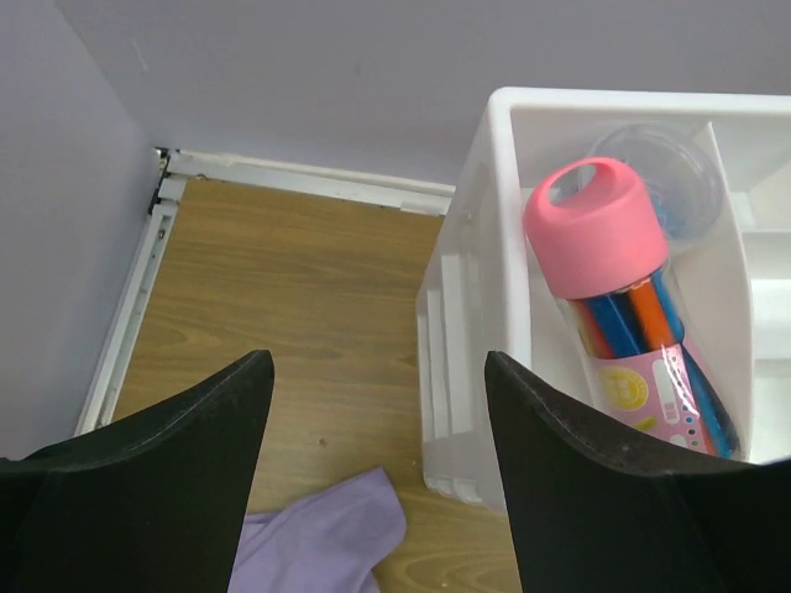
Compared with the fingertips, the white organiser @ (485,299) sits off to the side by 4.4 cm right.
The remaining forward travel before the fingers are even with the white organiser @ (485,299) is 5.5 cm.
